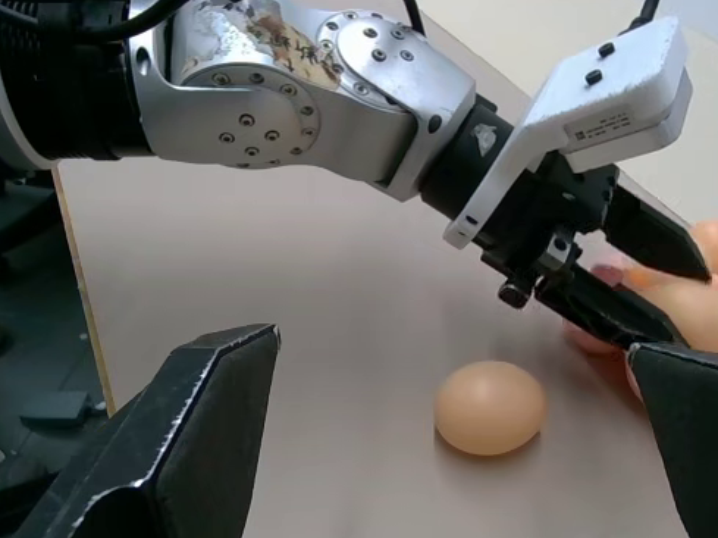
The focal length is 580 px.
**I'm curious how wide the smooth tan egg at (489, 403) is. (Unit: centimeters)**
About 4.5 cm

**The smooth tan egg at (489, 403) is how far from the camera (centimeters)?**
About 23.4 cm

